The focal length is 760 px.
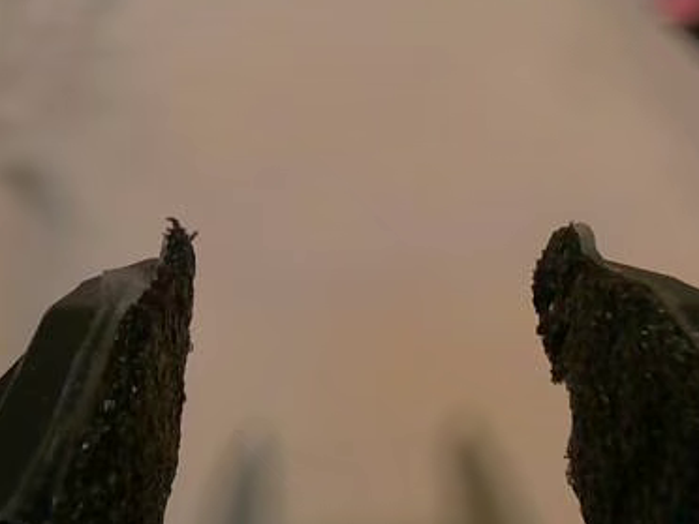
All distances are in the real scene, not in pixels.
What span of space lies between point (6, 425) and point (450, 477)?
0.144 m

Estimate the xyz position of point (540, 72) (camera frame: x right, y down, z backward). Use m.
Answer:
(0.066, -0.066, -0.269)

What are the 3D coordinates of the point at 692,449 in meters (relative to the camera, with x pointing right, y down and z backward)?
(0.031, 0.017, -0.073)

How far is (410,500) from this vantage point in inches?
7.58

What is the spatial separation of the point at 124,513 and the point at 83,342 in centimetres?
1.6

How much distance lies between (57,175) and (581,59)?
0.648 feet

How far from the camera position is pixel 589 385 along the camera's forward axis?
0.096 m

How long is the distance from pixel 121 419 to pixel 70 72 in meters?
0.275

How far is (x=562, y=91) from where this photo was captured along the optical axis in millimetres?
264

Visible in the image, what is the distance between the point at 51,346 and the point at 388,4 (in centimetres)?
24.6

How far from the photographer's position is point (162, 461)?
0.283 ft

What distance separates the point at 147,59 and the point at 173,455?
22.9 cm

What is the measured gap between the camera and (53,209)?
0.903 feet

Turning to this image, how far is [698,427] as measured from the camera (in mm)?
72

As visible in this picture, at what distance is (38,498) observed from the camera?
0.059 m

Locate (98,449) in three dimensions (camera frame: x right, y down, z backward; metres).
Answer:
(-0.022, 0.016, -0.066)

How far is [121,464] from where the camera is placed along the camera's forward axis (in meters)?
0.071

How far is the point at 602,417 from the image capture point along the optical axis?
0.300 feet
